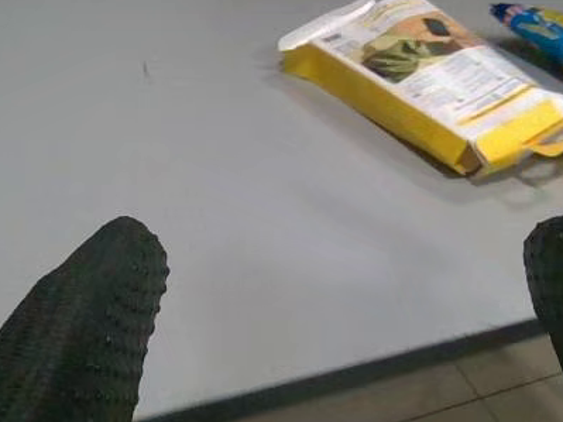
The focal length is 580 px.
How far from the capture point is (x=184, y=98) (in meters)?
0.385

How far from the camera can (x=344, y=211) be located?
302 millimetres

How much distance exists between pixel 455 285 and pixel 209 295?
11.3 cm

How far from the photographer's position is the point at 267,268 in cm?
26.0

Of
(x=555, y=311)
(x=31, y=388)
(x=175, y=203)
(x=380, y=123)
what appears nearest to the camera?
(x=31, y=388)

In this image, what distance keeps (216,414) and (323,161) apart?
17.8 cm

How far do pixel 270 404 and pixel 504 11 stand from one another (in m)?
0.458

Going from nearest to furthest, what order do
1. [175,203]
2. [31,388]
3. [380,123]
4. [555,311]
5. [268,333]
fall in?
1. [31,388]
2. [555,311]
3. [268,333]
4. [175,203]
5. [380,123]

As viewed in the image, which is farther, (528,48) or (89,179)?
(528,48)

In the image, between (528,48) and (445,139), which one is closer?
(445,139)

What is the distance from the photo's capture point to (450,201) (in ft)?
1.058

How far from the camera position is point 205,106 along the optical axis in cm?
37.7

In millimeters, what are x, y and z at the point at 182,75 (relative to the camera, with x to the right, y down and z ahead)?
(-71, -97, 413)

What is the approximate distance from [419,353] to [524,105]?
190 mm

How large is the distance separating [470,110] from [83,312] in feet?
1.020

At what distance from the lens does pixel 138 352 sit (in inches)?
3.45

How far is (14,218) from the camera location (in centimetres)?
26.9

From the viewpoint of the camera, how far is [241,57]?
452 millimetres

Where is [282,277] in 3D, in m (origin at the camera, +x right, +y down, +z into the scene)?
(0.000, 0.030, 0.257)

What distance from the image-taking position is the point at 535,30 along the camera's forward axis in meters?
0.499

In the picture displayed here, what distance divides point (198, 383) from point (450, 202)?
0.599ft

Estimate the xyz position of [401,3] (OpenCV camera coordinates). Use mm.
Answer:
(93, -161, 441)
